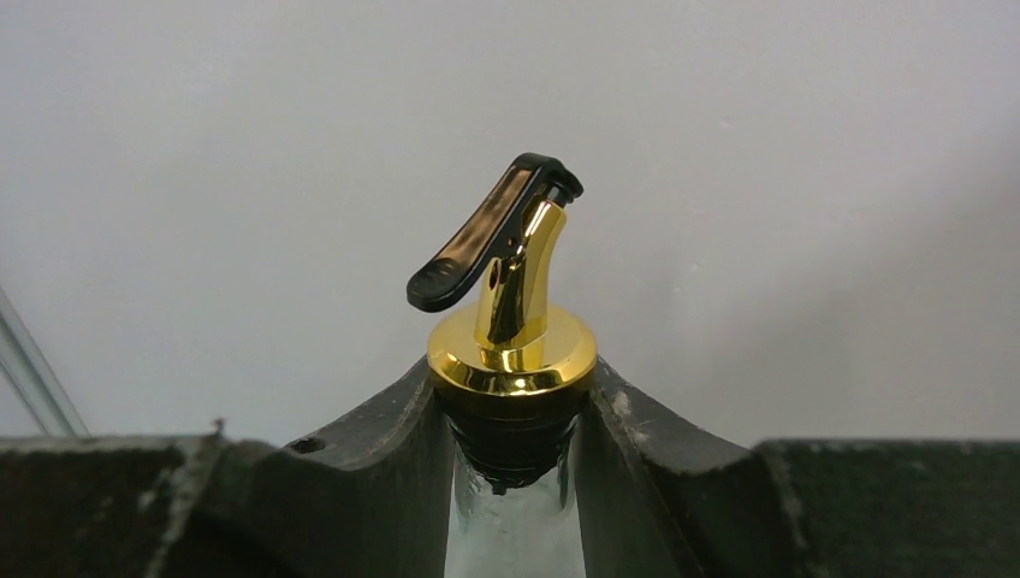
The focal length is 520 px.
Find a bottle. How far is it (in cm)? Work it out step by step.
Pixel: (511, 348)
Endpoints: (432, 374), (595, 360)
Size in pixels = sqrt((595 - 432)^2 + (374 - 360)^2) = 164 px
Actual size: about 3.4 cm
Depth = focal length * actual size / size in pixels = 520 * 3.4 / 164 = 10.8 cm
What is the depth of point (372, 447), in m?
0.07
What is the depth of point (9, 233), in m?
0.48
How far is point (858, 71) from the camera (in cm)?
18.4
